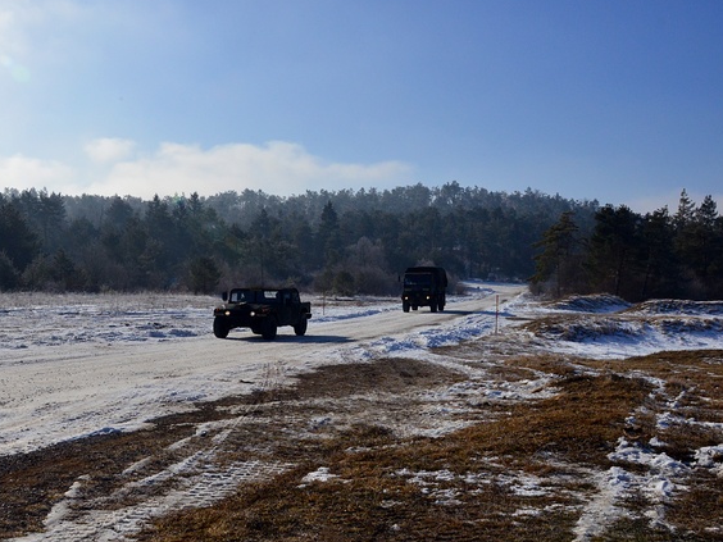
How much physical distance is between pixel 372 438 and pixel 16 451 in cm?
435

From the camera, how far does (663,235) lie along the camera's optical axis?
216 ft

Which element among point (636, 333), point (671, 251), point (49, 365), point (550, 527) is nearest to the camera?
point (550, 527)

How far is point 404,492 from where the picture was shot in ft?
21.4

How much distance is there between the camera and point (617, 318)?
109 ft

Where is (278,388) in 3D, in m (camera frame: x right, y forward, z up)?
(-1.58, 13.02, -2.25)

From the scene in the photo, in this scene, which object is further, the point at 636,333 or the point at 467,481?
the point at 636,333

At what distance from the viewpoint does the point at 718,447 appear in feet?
27.1

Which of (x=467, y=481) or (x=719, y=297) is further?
(x=719, y=297)

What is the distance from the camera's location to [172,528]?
557cm

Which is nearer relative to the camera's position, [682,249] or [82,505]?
[82,505]

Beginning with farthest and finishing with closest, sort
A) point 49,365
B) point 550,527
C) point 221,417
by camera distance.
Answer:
point 49,365, point 221,417, point 550,527

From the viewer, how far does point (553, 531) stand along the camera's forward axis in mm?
5617

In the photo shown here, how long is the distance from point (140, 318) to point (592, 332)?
19641 millimetres

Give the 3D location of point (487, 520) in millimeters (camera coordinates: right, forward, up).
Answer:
(1057, 5799, -2109)

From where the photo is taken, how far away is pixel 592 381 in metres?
13.7

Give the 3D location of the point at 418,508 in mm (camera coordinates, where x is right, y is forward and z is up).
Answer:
(502, 6094, -2111)

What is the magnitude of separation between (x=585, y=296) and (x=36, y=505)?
4976 centimetres

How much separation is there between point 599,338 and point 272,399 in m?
18.5

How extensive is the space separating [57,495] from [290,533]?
2.46 metres

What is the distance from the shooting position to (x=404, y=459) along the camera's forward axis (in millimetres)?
7800

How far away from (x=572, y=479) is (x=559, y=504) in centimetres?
86

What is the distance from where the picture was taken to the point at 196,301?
47751 mm
